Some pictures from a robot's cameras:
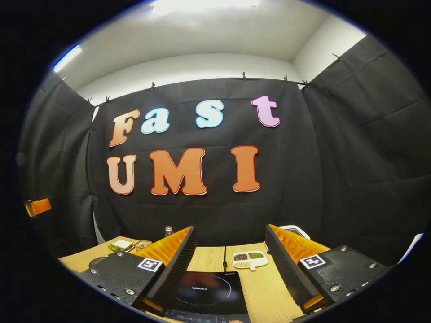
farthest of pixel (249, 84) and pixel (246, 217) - pixel (249, 84)
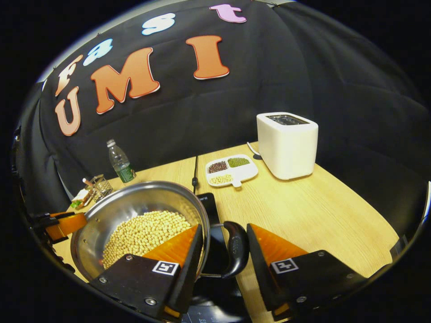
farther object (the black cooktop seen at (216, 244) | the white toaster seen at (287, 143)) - the white toaster
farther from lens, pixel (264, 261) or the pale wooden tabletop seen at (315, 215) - the pale wooden tabletop seen at (315, 215)
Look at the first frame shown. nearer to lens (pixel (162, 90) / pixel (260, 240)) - pixel (260, 240)
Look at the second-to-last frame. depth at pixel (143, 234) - 874 millimeters
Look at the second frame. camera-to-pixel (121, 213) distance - 239 millimeters
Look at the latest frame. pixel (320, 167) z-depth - 381 millimeters
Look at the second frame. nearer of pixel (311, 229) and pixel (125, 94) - pixel (311, 229)
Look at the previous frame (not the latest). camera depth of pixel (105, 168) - 922 millimeters
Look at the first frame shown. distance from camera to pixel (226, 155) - 918 millimeters
